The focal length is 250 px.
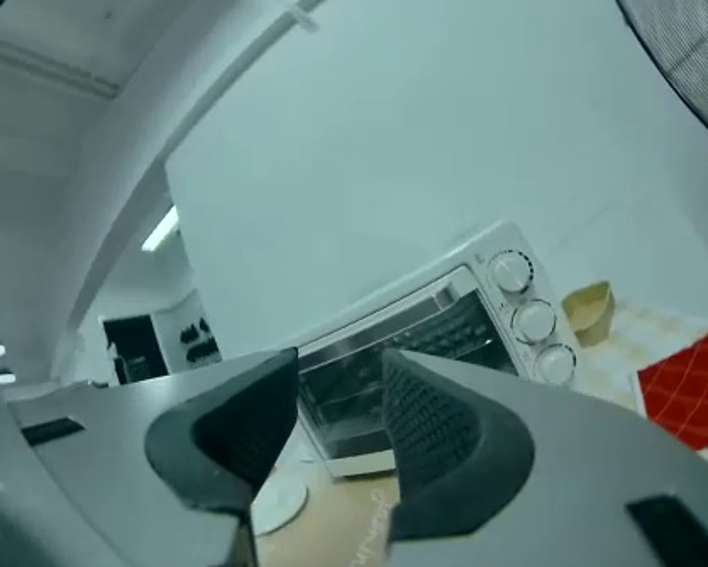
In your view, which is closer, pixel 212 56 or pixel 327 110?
pixel 327 110

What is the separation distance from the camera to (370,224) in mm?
714

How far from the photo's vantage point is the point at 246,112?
0.824m

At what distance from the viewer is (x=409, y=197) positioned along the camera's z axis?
26.17 inches

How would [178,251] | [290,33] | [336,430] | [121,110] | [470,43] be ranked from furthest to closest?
[178,251], [121,110], [290,33], [470,43], [336,430]

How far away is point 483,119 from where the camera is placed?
0.559m

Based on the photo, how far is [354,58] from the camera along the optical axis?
0.647 metres

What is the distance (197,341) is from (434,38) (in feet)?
14.343

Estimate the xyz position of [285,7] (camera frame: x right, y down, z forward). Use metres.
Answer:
(-0.270, -1.097, 0.639)

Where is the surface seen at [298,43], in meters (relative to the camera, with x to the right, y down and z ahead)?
(-0.208, -0.920, 0.704)

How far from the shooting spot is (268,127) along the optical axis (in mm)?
795

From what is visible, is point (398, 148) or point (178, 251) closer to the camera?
point (398, 148)

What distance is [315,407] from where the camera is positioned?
433 millimetres

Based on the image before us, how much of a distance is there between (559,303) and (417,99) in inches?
25.94

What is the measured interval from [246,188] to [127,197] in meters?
0.999

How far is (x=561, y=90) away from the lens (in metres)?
0.465

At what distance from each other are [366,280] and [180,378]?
0.671m

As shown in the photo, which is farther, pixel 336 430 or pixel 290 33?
pixel 290 33

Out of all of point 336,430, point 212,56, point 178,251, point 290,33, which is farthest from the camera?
point 178,251

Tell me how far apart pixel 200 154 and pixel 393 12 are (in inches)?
39.10

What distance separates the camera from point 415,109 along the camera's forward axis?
2.024 ft

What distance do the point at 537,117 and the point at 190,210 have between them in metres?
1.331

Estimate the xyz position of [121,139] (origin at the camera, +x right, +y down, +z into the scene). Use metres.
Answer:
(-1.638, -0.919, 1.192)
